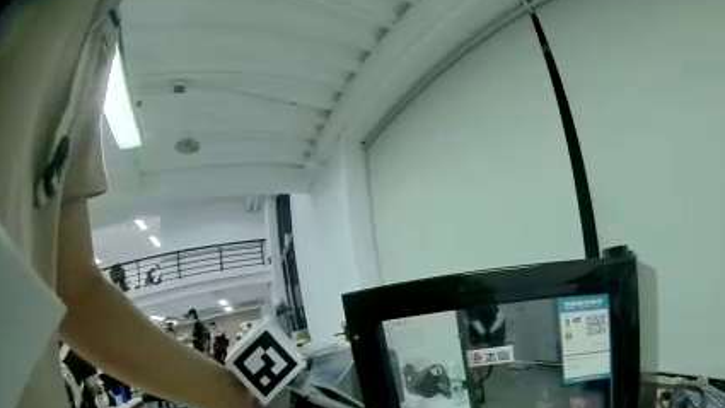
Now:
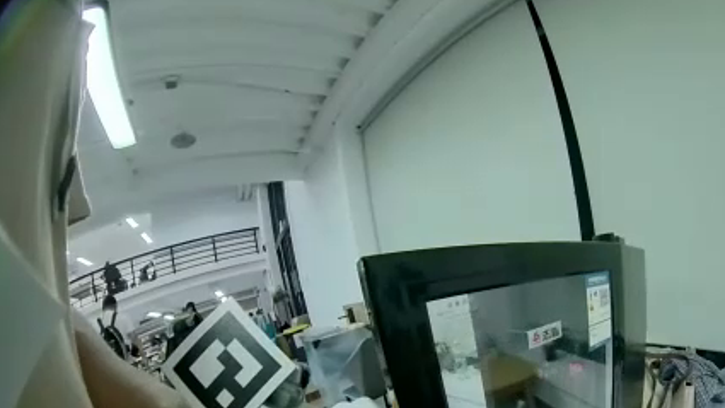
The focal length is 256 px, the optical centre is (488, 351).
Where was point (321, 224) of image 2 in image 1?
[323, 239]
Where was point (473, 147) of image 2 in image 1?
[474, 164]
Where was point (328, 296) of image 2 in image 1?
[327, 312]
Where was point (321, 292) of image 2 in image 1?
[321, 308]
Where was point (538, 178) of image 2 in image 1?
[540, 195]
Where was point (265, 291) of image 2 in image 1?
[268, 302]
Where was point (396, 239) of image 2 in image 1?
[396, 258]
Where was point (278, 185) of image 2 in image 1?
[286, 198]
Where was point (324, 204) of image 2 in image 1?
[327, 218]
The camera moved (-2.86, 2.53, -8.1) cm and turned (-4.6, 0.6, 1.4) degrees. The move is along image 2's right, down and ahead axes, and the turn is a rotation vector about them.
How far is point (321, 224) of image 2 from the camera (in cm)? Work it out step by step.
Match in image 1: (323, 239)
Lens distortion: too large to triangulate
Depth ~ 227.5 cm
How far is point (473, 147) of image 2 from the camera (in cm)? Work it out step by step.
Match in image 1: (474, 164)
Lens distortion: too large to triangulate
Depth ~ 119.6 cm
